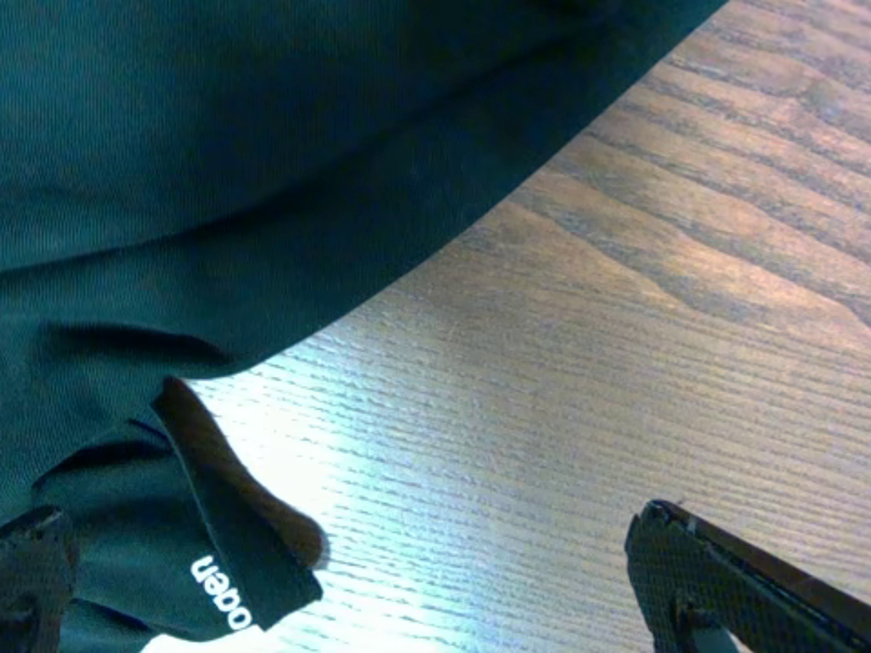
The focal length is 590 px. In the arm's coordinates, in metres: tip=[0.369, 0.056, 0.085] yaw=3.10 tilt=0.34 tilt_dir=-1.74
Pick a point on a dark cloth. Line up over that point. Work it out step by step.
Dark cloth: at (97, 200)
Where the gripper would land: (338, 396)
Offset right in the picture: about -0.067 m
Offset up in the picture: about 0.059 m
Picture right, in the arm's axes = (cos(yaw), sin(yaw)) = (cos(3.10), sin(3.10)) = (-0.999, 0.042)
Picture up, in the arm's axes = (-sin(yaw), cos(yaw)) = (-0.042, -0.999)
Move = offset right * picture right + offset up * picture up = -0.067 * (-0.999, 0.042) + 0.059 * (-0.042, -0.999) = (0.064, -0.062) m
Target = tip + move = (0.369, 0.056) + (0.064, -0.062) = (0.433, -0.006) m
Length of the move = sqrt(0.064^2 + (-0.062)^2) = 0.089 m
Lined up before the move (within 0.02 m)? 0.089 >= 0.02, so no
